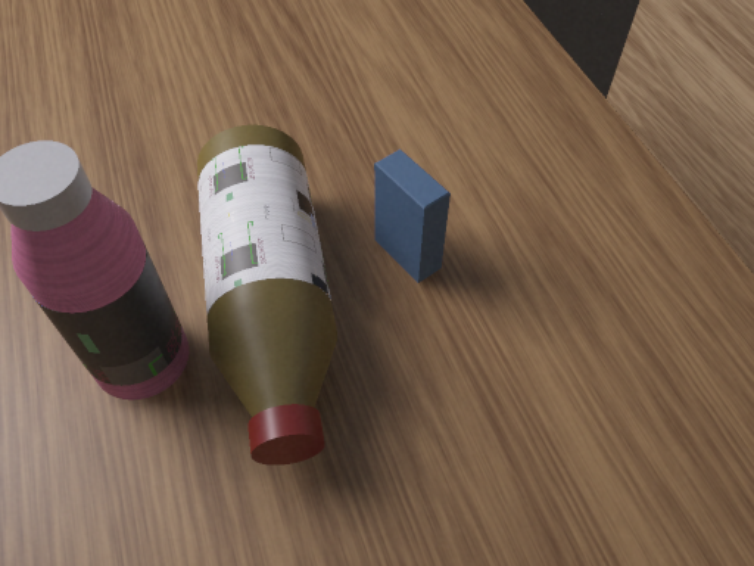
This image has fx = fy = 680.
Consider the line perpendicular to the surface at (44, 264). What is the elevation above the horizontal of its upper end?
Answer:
Approximately 22 deg.
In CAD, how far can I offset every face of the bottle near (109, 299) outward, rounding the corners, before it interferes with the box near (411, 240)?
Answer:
Approximately 11 cm.
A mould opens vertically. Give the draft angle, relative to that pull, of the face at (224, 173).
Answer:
Approximately 66 deg.
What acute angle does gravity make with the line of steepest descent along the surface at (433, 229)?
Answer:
Approximately 0 deg.
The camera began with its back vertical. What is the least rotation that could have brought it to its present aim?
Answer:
Approximately 55 deg.
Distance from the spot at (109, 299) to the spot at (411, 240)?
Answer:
Approximately 14 cm.
